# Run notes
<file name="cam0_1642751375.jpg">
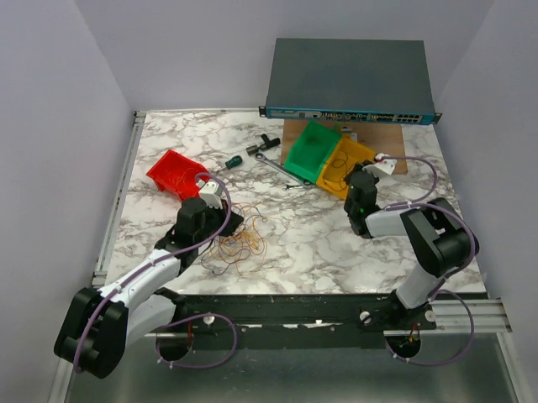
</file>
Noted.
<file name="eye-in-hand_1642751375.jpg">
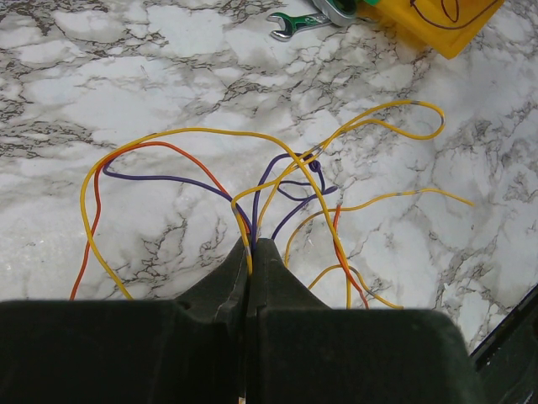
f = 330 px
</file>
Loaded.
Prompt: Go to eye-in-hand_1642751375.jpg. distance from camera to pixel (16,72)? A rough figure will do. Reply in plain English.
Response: 19 cm from the camera.

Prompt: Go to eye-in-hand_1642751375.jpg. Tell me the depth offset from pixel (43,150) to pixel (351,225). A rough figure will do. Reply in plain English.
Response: Pixel (351,225) is 10 cm farther back.

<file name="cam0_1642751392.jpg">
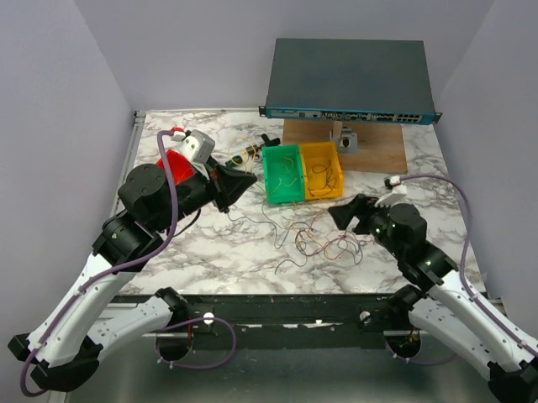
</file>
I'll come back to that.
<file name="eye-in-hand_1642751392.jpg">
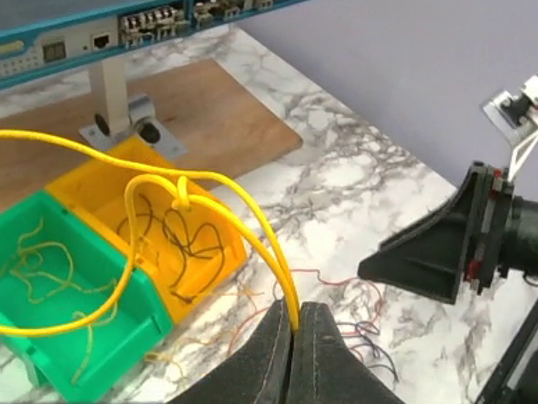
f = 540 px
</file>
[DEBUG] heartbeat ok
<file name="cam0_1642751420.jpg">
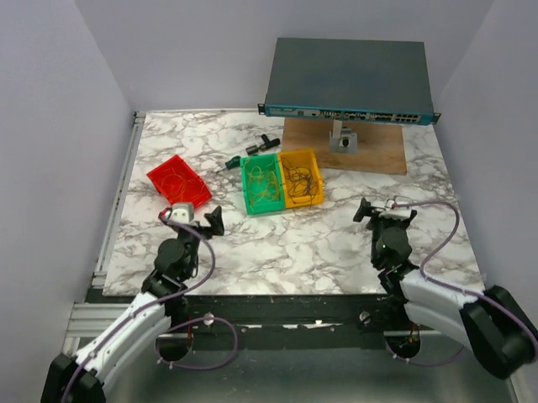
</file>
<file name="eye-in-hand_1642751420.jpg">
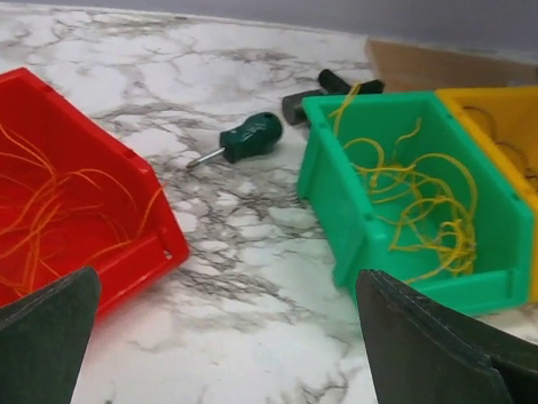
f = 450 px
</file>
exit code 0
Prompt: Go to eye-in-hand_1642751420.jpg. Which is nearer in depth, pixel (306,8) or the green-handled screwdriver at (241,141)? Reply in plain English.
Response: The closer one is the green-handled screwdriver at (241,141).

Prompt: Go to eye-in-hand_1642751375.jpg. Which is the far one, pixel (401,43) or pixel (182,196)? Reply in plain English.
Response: Pixel (401,43) is further away.

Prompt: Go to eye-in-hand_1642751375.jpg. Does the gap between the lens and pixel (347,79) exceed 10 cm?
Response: yes

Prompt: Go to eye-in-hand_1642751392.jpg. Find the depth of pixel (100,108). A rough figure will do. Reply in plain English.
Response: 66 cm from the camera.

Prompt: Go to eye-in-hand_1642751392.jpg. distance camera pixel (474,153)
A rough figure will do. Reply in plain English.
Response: I'd say 83 cm.

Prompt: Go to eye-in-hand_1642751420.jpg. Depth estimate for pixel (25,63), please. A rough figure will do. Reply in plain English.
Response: 46 cm, roughly.

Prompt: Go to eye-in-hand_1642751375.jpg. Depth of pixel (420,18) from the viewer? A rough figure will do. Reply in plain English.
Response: About 32 cm.

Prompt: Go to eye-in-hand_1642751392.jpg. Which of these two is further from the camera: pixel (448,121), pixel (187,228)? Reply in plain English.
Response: Pixel (448,121) is farther.

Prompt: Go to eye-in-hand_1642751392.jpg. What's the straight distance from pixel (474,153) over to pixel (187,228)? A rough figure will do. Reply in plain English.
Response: They're about 47 cm apart.

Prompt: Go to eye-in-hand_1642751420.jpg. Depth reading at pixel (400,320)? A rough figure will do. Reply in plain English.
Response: That's 11 cm.

